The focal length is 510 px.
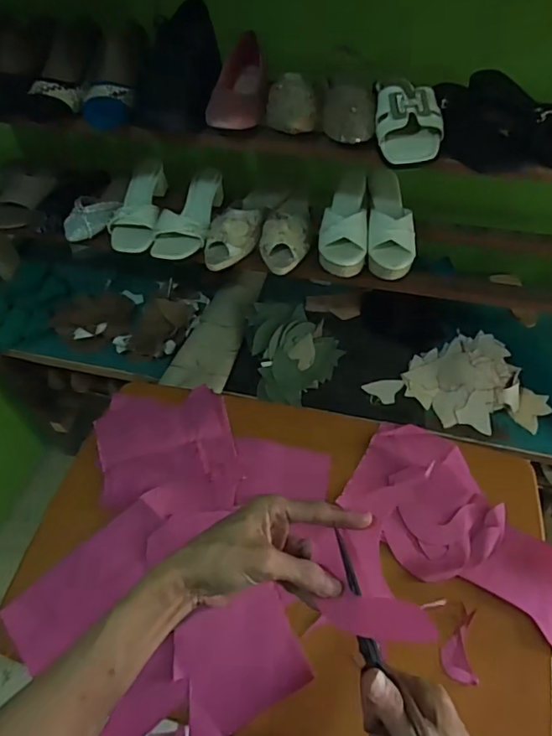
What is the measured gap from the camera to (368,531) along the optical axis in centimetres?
43.2

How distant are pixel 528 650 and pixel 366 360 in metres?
0.625

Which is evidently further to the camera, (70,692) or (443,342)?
(443,342)

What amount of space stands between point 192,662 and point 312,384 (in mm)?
542

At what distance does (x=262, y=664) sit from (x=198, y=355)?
1.883 feet

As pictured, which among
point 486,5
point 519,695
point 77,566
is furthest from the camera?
point 486,5

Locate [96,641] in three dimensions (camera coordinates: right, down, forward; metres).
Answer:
(-0.127, 0.194, 0.364)

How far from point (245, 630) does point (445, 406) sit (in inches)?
22.04

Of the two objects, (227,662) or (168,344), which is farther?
(168,344)

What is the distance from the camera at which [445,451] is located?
0.839 m

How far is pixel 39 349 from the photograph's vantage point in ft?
3.904

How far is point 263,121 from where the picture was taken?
751mm

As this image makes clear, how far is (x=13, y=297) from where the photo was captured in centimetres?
122.9

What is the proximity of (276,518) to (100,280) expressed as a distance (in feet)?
3.378

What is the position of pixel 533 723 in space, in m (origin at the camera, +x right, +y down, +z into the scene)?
(0.314, 0.434, 0.629)

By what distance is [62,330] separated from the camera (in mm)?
1156

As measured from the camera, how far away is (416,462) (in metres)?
0.819

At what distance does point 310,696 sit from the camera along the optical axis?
65.0 cm

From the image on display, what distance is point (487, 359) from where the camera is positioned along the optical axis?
98.6cm

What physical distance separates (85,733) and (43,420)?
4.024 feet

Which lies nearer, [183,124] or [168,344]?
[183,124]

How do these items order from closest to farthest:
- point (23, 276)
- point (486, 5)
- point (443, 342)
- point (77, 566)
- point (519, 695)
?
point (519, 695), point (77, 566), point (486, 5), point (443, 342), point (23, 276)

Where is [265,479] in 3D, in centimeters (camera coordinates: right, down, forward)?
(-1.7, 17.8, 82.5)
